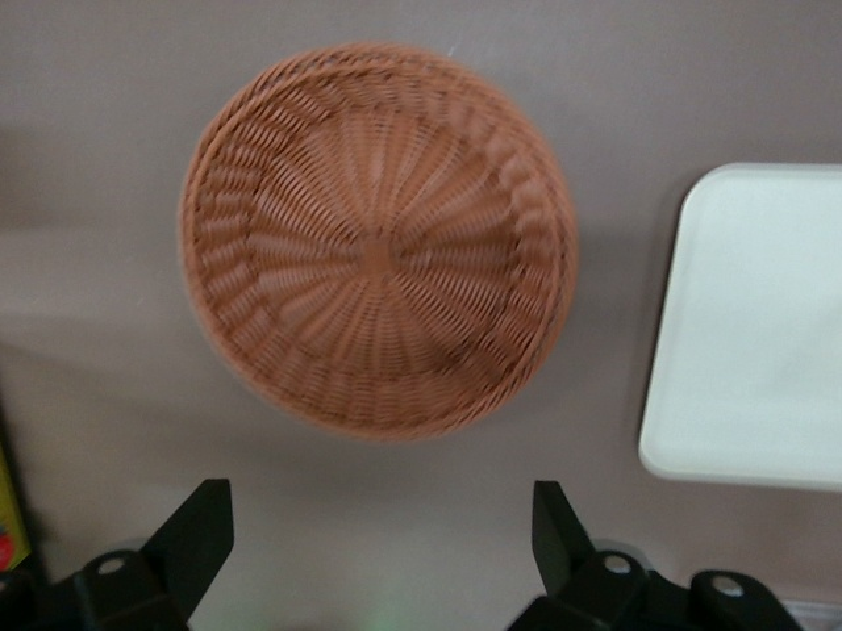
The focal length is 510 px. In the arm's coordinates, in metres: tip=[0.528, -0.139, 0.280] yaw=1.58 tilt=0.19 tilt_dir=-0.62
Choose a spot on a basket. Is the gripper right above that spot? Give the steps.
Basket: at (379, 239)
Going straight down, the gripper lands at: (444, 283)
Gap right in the picture ~ -0.052 m
Gap up in the picture ~ 0.035 m
Picture right, in the arm's axes = (cos(yaw), sin(yaw)) = (cos(1.58), sin(1.58)) = (-0.009, 1.000)
Picture up, in the arm's axes = (-sin(yaw), cos(yaw)) = (-1.000, -0.009)
Move = gap right * picture right + gap up * picture up = -0.052 * (-0.009, 1.000) + 0.035 * (-1.000, -0.009) = (-0.035, -0.052) m
Goal = tip + move = (0.528, -0.139) + (-0.035, -0.052) = (0.493, -0.191) m
Distance to move = sqrt((-0.035)**2 + (-0.052)**2) = 0.063 m
Lined up (within 0.02 m)? 0.063 >= 0.02, so no
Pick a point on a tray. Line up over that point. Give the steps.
Tray: at (757, 330)
Going straight down, the gripper lands at: (444, 283)
Gap right in the picture ~ 0.254 m
Gap up in the picture ~ -0.037 m
Picture right, in the arm's axes = (cos(yaw), sin(yaw)) = (cos(1.58), sin(1.58)) = (-0.009, 1.000)
Picture up, in the arm's axes = (-sin(yaw), cos(yaw)) = (-1.000, -0.009)
Move = gap right * picture right + gap up * picture up = 0.254 * (-0.009, 1.000) + (-0.037) * (-1.000, -0.009) = (0.035, 0.254) m
Goal = tip + move = (0.528, -0.139) + (0.035, 0.254) = (0.563, 0.115) m
Distance to move = sqrt(0.035**2 + 0.254**2) = 0.256 m
Already lined up (within 0.02 m)? 0.256 >= 0.02, so no
